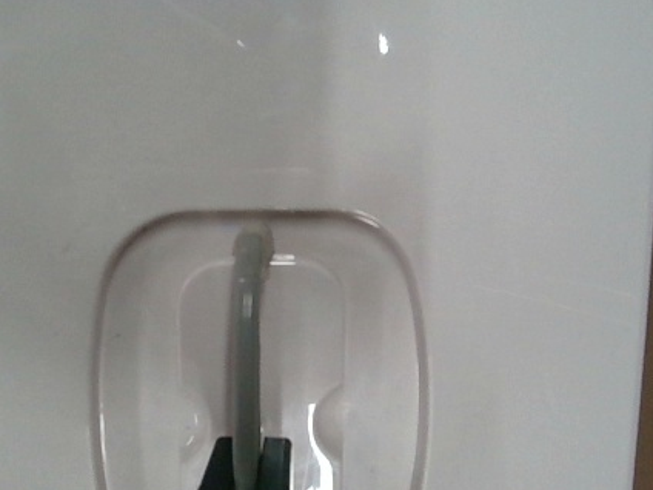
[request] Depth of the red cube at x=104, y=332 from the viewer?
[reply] I can't find the red cube in this picture.
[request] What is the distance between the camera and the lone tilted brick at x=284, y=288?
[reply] I can't see the lone tilted brick here.
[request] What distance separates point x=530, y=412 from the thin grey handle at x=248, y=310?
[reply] 3.4 inches
